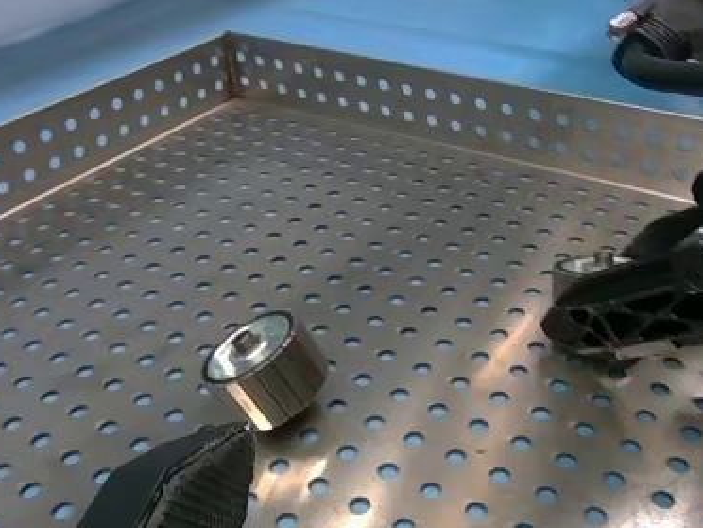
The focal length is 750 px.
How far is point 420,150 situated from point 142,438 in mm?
224

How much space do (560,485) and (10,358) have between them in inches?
8.12

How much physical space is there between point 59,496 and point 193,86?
0.923 ft

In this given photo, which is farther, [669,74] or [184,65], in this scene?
[184,65]

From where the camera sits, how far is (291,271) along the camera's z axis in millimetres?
322

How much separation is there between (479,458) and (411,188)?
0.176m

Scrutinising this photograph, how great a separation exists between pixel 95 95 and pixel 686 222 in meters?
0.304

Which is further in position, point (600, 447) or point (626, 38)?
point (600, 447)

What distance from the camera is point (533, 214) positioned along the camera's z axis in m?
0.344

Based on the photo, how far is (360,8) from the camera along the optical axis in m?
0.619

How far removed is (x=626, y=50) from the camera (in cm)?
17.2

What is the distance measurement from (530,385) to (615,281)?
0.049m

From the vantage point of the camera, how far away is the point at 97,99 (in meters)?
0.403

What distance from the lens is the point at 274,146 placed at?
1.381 ft

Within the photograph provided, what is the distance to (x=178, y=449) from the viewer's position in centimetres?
8.7

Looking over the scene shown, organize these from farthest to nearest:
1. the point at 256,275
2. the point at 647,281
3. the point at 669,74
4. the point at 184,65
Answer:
the point at 184,65, the point at 256,275, the point at 647,281, the point at 669,74

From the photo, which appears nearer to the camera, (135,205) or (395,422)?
(395,422)

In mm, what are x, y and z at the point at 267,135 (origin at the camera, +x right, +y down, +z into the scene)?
(-45, -71, 432)

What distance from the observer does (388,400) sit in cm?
25.3

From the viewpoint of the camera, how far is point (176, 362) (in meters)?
0.280

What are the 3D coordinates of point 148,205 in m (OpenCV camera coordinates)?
(-0.097, -0.027, 0.376)

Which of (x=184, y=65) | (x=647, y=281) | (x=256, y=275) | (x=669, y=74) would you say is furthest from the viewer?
(x=184, y=65)

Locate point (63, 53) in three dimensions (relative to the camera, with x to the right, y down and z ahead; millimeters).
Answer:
(-198, -145, 552)
